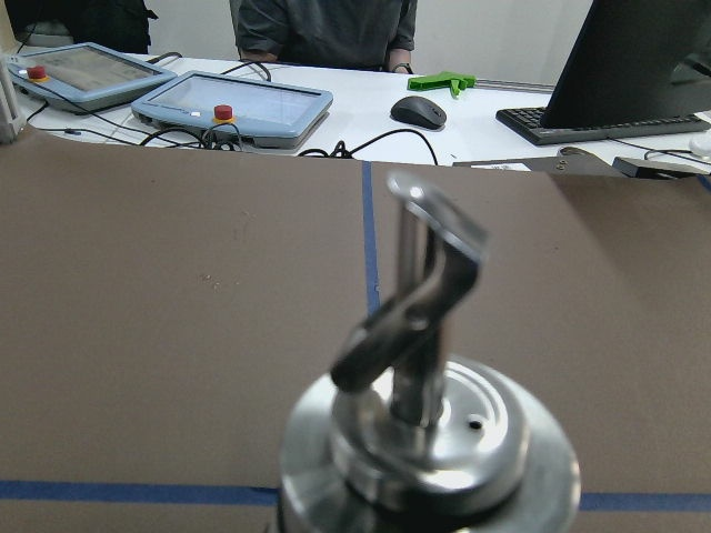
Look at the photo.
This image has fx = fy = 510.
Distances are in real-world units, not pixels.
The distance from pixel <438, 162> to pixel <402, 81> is 40.0 centimeters.
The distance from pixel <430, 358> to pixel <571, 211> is 42.1 centimeters.
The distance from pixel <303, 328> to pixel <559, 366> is 18.0 centimeters.
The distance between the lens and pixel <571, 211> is 53.2 centimeters.
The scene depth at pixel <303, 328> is 36.5 centimeters.
